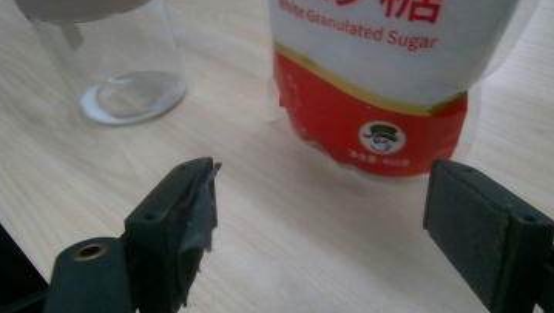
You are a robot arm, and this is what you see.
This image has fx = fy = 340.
Judging by depth only, is the point at (466, 47) nearer to the viewer than the point at (497, 170)?
1) No
2) Yes
Answer: 2) Yes
Looking at this photo, what's the depth of the point at (145, 252)?
1) 67 millimetres
2) 45 millimetres
3) 30 millimetres
4) 100 millimetres
Answer: 1) 67 millimetres
does the point at (324, 30) exceed 180 millimetres in distance from the camera
1) Yes
2) No
Answer: 2) No
